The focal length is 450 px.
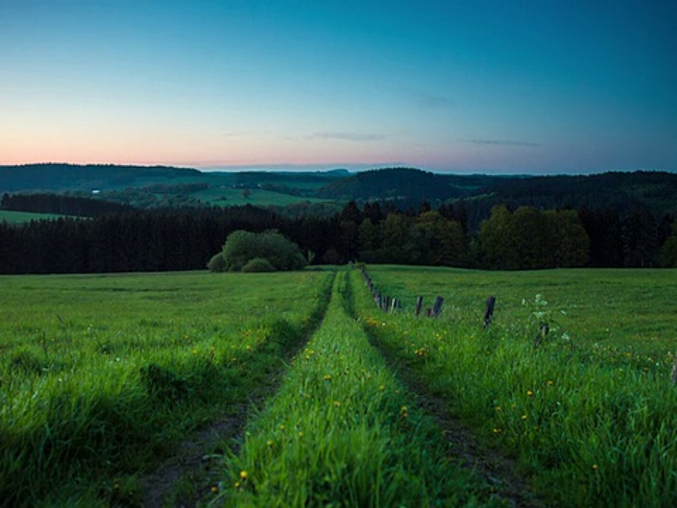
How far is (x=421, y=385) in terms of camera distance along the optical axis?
911 centimetres

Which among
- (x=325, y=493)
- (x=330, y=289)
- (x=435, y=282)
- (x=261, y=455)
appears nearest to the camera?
(x=325, y=493)

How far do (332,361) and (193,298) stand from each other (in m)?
31.1

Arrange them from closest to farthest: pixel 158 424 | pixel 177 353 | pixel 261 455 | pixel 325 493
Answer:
pixel 325 493 < pixel 261 455 < pixel 158 424 < pixel 177 353

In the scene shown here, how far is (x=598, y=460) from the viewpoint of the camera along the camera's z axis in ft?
15.0

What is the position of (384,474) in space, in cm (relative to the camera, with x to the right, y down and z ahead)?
(38, 188, 384)

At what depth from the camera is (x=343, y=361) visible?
24.6 ft

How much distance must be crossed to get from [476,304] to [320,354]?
86.5 feet

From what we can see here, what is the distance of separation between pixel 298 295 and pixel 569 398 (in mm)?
28666

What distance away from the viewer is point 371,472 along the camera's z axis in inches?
141

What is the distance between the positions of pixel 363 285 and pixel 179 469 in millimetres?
41895

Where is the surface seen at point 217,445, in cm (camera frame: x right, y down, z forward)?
(-146, 231, 541)

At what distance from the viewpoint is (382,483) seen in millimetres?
3533

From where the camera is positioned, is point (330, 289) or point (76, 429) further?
point (330, 289)

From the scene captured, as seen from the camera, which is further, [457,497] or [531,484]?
[531,484]

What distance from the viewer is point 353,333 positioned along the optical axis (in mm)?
13263

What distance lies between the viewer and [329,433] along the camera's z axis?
397 centimetres

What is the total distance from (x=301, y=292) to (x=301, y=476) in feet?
106

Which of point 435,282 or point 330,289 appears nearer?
point 330,289

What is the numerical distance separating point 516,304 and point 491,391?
27.6 metres

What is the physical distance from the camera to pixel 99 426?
16.6 feet

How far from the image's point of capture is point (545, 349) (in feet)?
30.7

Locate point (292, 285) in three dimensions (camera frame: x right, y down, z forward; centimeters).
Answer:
(-442, 309, 4312)
